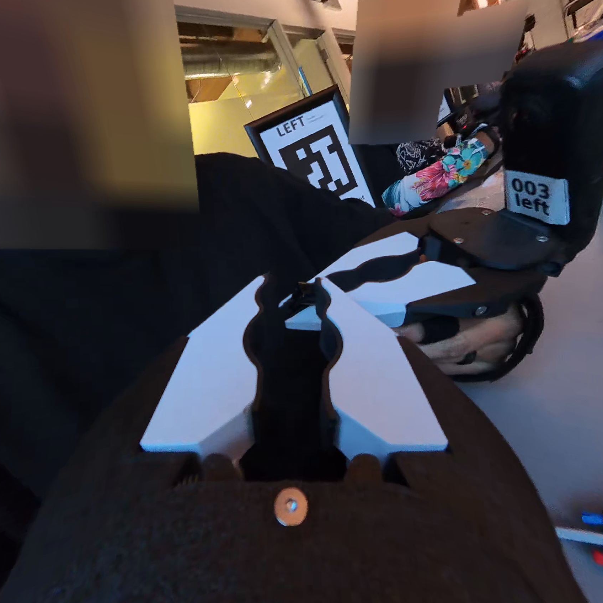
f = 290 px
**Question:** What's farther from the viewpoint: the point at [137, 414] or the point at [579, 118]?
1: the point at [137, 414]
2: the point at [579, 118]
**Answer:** 2

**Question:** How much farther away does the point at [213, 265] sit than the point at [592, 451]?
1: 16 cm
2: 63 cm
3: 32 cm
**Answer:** 1

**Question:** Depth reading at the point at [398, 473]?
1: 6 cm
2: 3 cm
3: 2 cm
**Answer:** 1

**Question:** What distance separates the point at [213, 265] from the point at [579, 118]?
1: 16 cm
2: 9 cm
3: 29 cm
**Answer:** 3

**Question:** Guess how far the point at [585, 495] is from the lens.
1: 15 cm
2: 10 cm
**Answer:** 1

